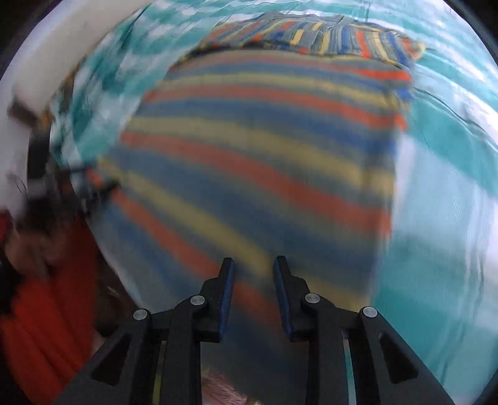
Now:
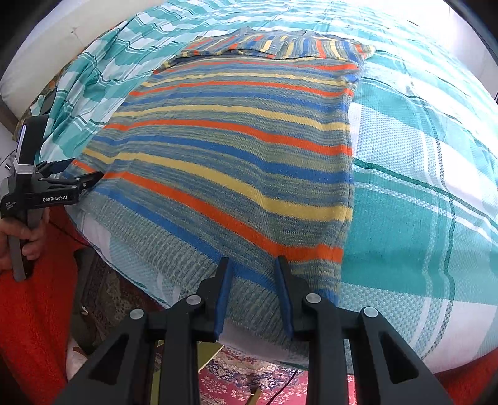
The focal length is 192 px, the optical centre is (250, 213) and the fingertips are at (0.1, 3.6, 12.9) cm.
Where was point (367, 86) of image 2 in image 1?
[421, 105]
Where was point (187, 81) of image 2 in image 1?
[204, 83]
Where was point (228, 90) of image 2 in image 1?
[251, 103]
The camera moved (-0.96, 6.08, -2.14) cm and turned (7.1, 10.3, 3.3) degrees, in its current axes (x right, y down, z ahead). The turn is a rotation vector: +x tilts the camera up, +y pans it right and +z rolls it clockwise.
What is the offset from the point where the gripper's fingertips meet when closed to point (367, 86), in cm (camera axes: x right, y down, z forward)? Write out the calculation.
Same point in image 1: (421, 105)
Lens distortion: too large to triangulate
Depth ≈ 16.3 cm
Right of the camera ≈ 14.3 cm
Down from the camera ≈ -15.6 cm
From the fingertips = (right, down, depth) - fingertips = (14.3, -15.6, 16.3) - (0.1, 3.6, 12.9) = (14.2, -19.2, 3.4) cm
Between the fingers? no
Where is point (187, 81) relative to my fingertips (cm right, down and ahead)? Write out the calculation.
Same point in image 1: (204, 83)
Lens distortion: too large to triangulate
Depth ≈ 22.1 cm
Right of the camera ≈ -9.3 cm
Down from the camera ≈ -19.4 cm
From the fingertips = (right, down, depth) - fingertips = (-9.3, -19.4, 22.1) - (0.1, 3.6, 12.9) = (-9.4, -23.0, 9.2) cm
Between the fingers? no
